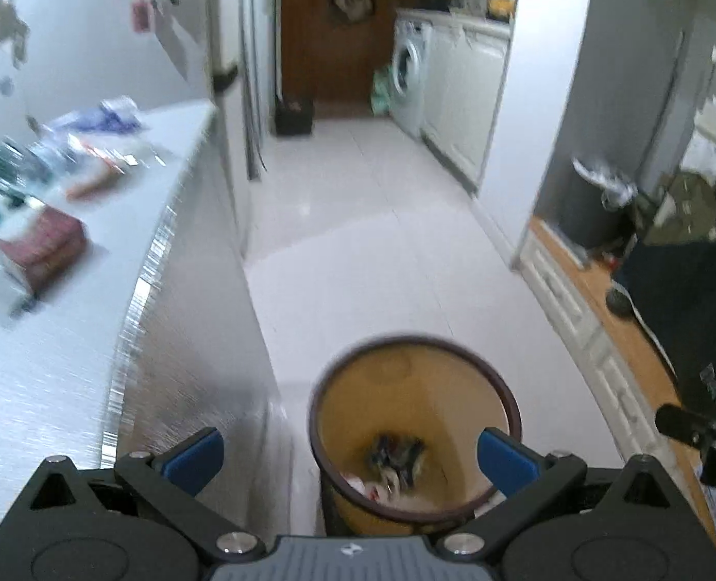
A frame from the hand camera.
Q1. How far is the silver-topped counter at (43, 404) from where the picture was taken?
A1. 13.2 cm

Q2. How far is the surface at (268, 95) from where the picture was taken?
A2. 239.1 cm

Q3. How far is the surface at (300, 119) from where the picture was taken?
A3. 230.2 cm

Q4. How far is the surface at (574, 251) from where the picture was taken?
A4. 115.3 cm

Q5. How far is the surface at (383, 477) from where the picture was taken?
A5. 56.8 cm

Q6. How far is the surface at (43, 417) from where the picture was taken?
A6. 12.7 cm

